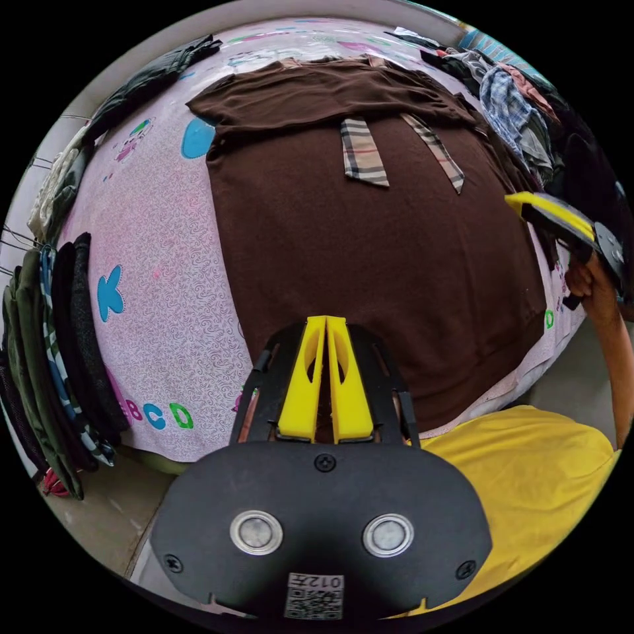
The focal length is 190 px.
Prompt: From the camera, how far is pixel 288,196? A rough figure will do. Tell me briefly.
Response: 18 cm.

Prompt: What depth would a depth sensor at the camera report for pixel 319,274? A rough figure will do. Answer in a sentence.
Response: I'd say 19 cm.

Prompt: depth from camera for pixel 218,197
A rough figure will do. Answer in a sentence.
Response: The depth is 17 cm.

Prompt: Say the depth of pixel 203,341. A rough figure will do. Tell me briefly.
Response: Around 19 cm.

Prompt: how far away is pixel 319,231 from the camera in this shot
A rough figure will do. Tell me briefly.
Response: 18 cm from the camera.

